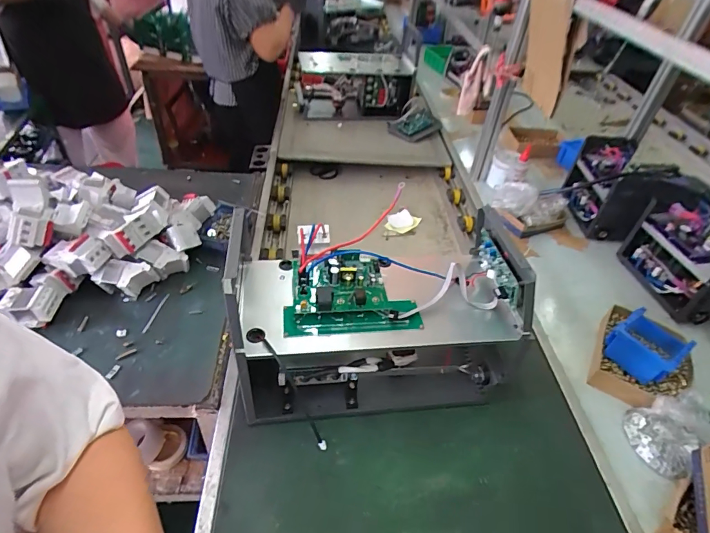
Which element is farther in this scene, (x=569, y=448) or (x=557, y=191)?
(x=557, y=191)

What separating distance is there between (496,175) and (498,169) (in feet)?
0.06

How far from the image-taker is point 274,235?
3.728 feet

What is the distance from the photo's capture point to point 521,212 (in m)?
1.14

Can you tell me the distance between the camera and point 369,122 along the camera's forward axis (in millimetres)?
1563

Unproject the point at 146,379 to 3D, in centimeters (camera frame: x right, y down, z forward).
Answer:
(-37.4, 20.3, 74.0)

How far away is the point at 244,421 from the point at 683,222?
1054mm

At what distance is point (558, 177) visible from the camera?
1.34 metres

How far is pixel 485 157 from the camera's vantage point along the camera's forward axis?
1.32m

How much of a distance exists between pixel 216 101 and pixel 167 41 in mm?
622

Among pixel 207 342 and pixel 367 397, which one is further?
pixel 207 342

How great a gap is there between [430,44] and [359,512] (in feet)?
7.99

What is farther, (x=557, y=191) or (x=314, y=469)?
(x=557, y=191)

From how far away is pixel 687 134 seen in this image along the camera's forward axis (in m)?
1.80

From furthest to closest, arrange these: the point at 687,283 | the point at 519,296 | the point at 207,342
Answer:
the point at 687,283 → the point at 207,342 → the point at 519,296

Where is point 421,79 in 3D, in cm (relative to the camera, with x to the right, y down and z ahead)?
(31.4, -88.5, 195.0)

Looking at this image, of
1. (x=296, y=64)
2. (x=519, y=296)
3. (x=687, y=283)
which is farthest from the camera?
(x=296, y=64)

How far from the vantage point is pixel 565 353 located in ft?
2.92

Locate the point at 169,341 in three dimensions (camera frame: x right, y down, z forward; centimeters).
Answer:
(-36.1, 14.6, 80.3)

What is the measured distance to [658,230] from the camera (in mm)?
981

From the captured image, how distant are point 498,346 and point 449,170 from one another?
2.756ft

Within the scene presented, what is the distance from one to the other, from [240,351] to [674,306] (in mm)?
1008

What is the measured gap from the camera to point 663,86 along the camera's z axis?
117.3 cm
